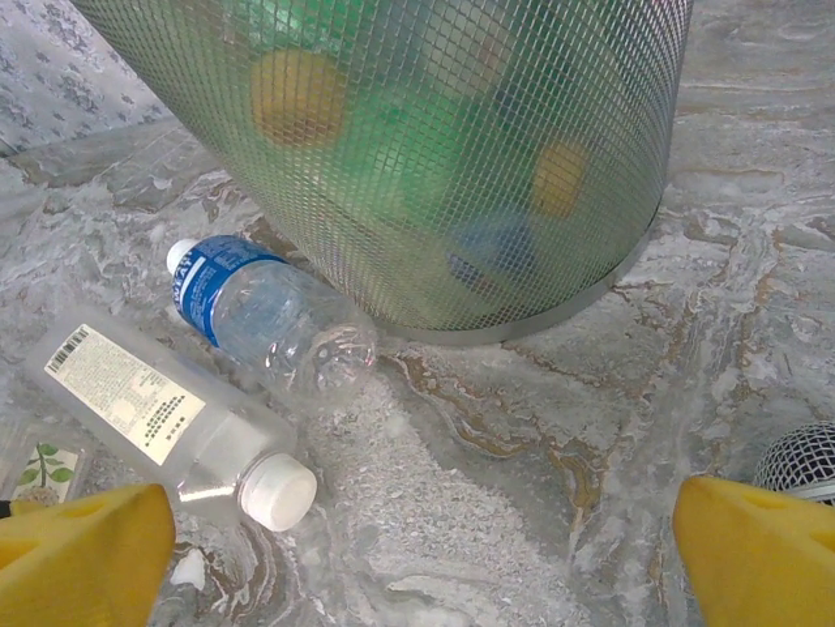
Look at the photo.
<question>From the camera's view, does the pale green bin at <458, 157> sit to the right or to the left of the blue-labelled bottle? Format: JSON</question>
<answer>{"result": "right"}</answer>
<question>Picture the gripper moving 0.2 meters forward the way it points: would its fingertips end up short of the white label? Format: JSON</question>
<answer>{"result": false}</answer>
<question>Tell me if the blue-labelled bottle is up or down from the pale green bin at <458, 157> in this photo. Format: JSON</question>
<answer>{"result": "down"}</answer>
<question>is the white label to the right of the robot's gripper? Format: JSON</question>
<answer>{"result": false}</answer>
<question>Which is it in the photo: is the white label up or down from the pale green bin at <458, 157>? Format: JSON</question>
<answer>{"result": "down"}</answer>
